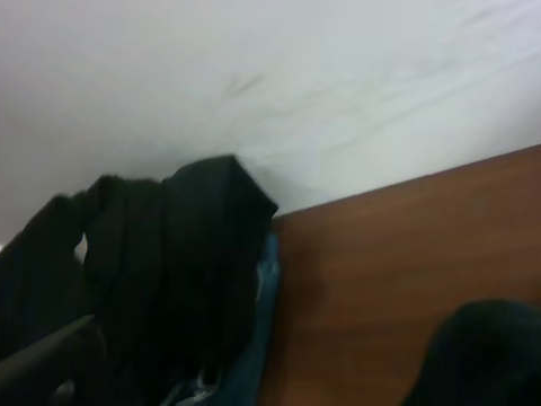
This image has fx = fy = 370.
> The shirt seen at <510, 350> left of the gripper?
no
